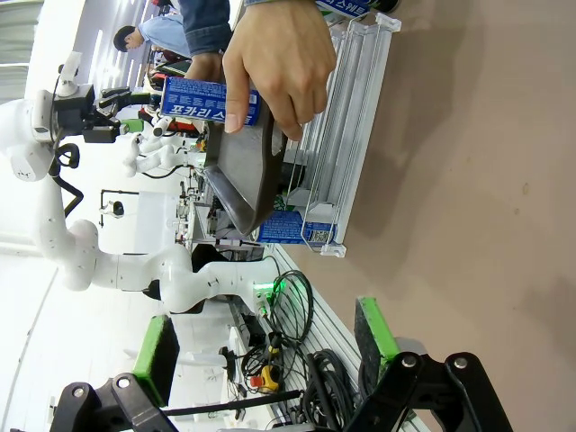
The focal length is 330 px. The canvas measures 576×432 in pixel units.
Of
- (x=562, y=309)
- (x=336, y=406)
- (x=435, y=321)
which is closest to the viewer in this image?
(x=562, y=309)

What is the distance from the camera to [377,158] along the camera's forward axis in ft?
1.494

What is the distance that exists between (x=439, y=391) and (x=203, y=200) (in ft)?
10.002

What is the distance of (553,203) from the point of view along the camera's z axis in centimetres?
21.7

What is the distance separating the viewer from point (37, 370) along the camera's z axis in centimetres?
219.5

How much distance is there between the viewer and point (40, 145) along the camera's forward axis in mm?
481

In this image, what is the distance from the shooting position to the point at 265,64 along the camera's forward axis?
292mm

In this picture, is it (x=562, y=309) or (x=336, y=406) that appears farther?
(x=336, y=406)

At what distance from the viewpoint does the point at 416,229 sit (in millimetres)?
377

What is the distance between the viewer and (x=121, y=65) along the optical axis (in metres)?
5.292

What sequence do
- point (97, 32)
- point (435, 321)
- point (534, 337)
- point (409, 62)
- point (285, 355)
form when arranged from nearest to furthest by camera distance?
1. point (534, 337)
2. point (435, 321)
3. point (409, 62)
4. point (285, 355)
5. point (97, 32)

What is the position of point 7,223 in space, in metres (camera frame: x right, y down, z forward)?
(-3.775, 0.011, 3.220)

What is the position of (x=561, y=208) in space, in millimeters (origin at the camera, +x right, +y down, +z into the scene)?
(232, -12, 210)

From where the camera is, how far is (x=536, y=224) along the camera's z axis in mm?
233

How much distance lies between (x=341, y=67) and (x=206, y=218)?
3.383 m

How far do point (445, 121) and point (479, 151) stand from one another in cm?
6.3

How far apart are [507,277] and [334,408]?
0.599 m

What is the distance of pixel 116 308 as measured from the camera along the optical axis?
3336mm

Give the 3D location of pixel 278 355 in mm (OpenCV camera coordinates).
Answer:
(-34, 438, 1017)

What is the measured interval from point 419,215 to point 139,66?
705.5 cm

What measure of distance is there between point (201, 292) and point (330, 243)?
1.921 feet

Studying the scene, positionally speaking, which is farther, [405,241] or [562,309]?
[405,241]

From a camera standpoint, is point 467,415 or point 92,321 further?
point 92,321
